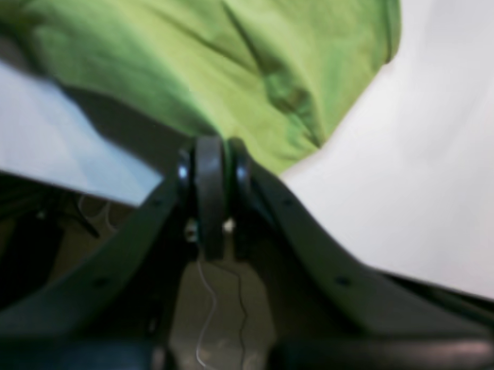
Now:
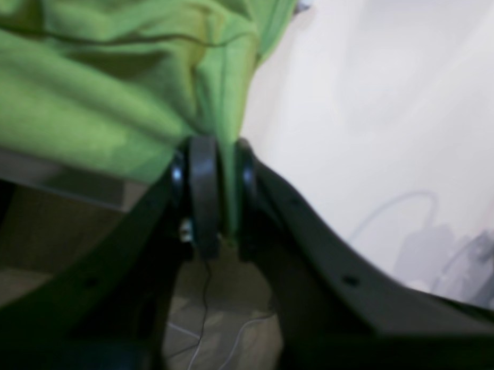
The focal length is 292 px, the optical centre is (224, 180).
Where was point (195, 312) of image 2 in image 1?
[233, 353]
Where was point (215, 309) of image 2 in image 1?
[251, 350]
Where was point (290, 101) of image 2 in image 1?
[367, 149]
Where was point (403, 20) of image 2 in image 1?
[441, 83]
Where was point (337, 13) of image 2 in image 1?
[395, 84]
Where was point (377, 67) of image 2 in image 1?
[427, 118]
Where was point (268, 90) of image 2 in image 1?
[351, 143]
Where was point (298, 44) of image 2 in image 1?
[369, 108]
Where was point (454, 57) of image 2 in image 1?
[484, 104]
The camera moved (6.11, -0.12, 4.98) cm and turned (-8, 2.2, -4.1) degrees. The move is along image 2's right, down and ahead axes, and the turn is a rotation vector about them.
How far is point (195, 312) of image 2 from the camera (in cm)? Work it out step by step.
Match in image 1: (233, 353)
Lens distortion: small
Corrected for the turn = (233, 353) rotated by (8, -2.2, 4.1) degrees = (211, 302)
Disparity in x = 211 - 195 = 16 px
Pixels from centre = 211 - 224 = -13 px
Depth = (focal length * move right - pixels from centre * move ahead) / disparity = (292 * 6.11 - (-13) * 4.98) / 16 = (1784.12 - (-64.74)) / 16 = 1848.86 / 16 = 115.6 cm
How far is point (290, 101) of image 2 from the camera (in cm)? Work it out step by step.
Match in image 1: (367, 149)
Lens distortion: small
Corrected for the turn = (367, 149) rotated by (8, -2.2, 4.1) degrees = (360, 118)
Disparity in x = 360 - 290 = 70 px
Pixels from centre = 360 - 224 = 136 px
Depth = (focal length * move right - pixels from centre * move ahead) / disparity = (292 * 6.11 - 136 * 4.98) / 70 = (1784.12 - 677.28) / 70 = 1106.84 / 70 = 15.8 cm
